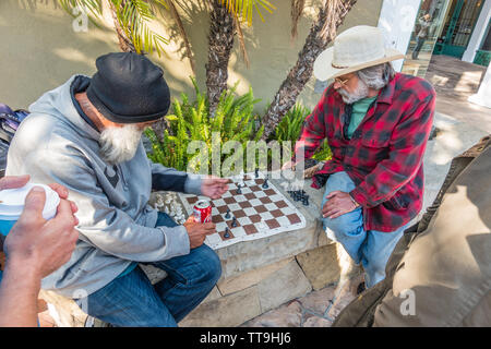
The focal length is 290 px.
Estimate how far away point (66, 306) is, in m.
1.927
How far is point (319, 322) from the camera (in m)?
2.740
